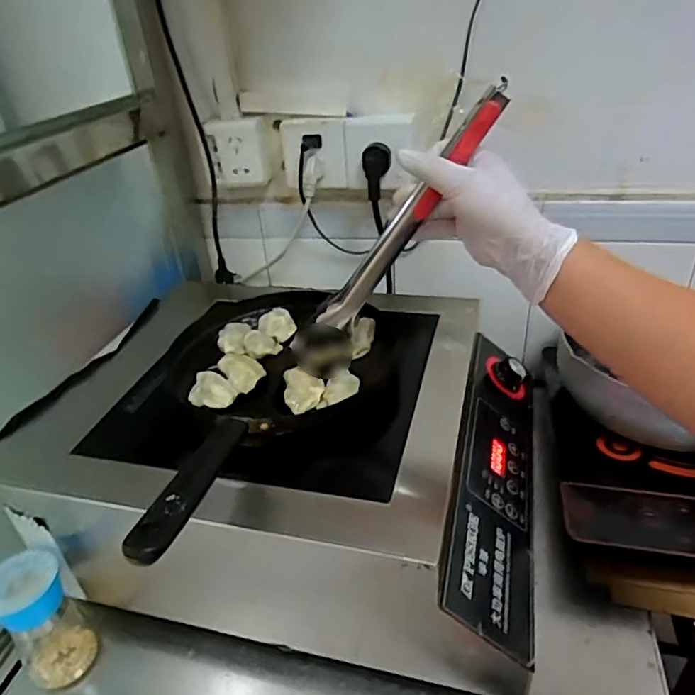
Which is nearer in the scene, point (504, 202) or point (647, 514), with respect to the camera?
point (504, 202)

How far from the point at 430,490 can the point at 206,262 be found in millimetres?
547

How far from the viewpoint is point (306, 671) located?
53.5 cm

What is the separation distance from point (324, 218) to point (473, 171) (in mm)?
440

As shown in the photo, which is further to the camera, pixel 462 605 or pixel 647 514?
pixel 647 514

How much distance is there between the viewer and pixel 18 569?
0.509m

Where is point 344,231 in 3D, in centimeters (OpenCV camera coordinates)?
(-0.5, -18.2, 86.1)

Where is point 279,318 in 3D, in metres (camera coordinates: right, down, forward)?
(-0.084, -0.035, 0.671)

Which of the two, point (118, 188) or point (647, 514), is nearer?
point (647, 514)

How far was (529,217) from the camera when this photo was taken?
16.54 inches

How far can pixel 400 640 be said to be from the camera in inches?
20.13

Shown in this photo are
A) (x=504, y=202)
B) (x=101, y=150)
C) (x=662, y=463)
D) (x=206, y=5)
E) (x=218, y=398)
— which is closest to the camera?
(x=504, y=202)

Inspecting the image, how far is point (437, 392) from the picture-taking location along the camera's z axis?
2.635ft

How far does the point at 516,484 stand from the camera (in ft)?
1.907

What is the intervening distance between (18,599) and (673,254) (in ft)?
2.916

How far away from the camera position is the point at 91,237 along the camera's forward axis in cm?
83.5

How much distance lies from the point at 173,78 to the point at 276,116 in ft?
0.499

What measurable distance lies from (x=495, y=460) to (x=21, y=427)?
50.2cm

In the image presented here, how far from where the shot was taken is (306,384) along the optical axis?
0.560 meters

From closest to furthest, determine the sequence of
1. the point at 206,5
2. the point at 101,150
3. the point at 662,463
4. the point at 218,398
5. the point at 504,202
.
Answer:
the point at 504,202 < the point at 218,398 < the point at 662,463 < the point at 206,5 < the point at 101,150

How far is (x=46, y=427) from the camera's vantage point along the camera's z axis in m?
0.588

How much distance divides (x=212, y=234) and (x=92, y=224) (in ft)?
0.611

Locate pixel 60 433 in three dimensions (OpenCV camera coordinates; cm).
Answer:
(-31.1, 9.3, 59.4)
